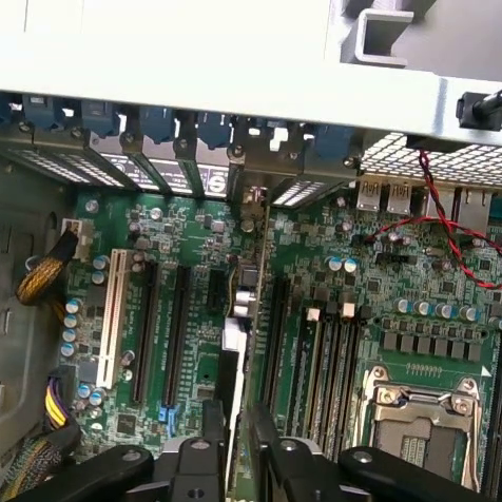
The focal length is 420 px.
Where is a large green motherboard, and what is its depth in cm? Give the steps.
Location: (374, 342)
Edge pixels: (73, 313), (500, 346)
Size in the image = √((500 − 73)² + (346 − 313)²) = 428 px
Actual size ≈ 26.9 cm
Depth = focal length × actual size ÷ size in the image = 420 × 26.9 ÷ 428 = 26.4 cm
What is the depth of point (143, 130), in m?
0.145
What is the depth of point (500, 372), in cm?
25.5
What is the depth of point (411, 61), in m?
0.267
